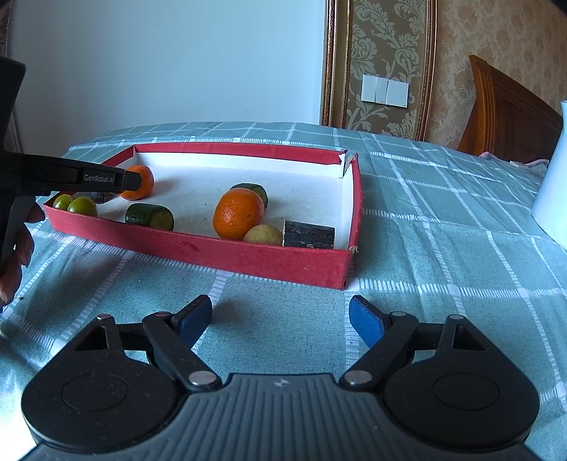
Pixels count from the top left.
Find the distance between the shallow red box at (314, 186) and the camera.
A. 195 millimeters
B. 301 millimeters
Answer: B
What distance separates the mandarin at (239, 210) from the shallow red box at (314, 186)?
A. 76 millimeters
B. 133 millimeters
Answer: B
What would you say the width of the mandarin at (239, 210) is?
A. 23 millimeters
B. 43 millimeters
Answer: B
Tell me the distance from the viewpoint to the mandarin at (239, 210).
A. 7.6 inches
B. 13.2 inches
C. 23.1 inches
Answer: A
